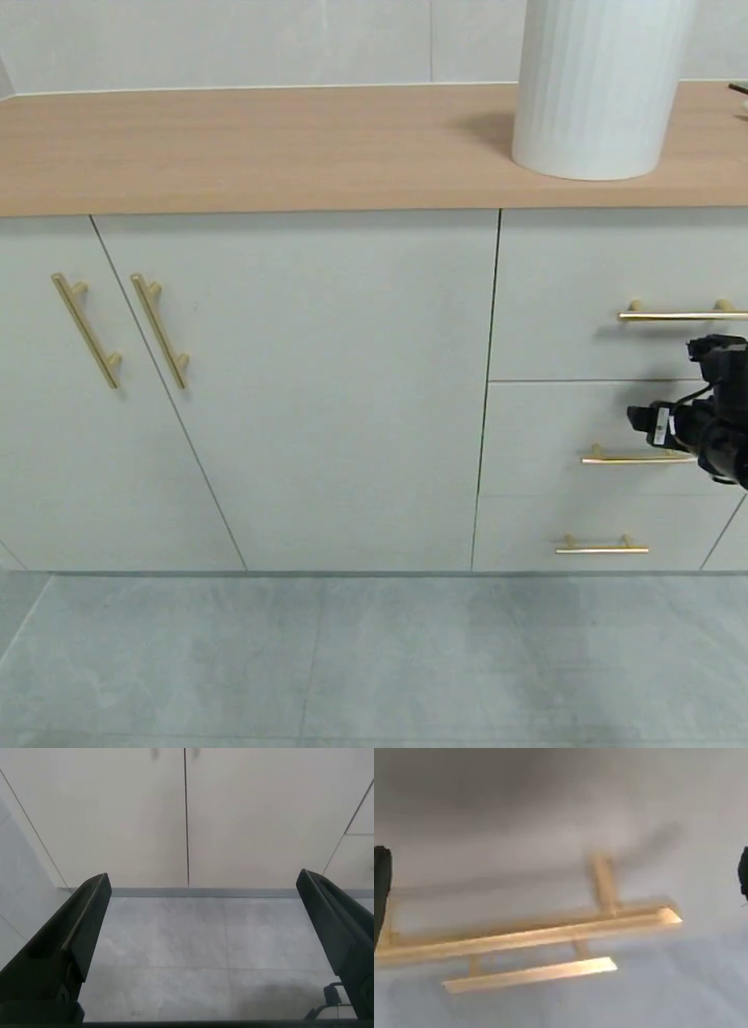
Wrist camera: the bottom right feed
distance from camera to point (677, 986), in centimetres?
69.8 cm

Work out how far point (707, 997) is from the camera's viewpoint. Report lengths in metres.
0.693 m

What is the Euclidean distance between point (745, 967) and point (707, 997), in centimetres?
7.4 cm

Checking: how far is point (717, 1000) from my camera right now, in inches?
27.3 in

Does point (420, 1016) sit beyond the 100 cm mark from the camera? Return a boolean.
false

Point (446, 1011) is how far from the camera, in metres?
0.697 m

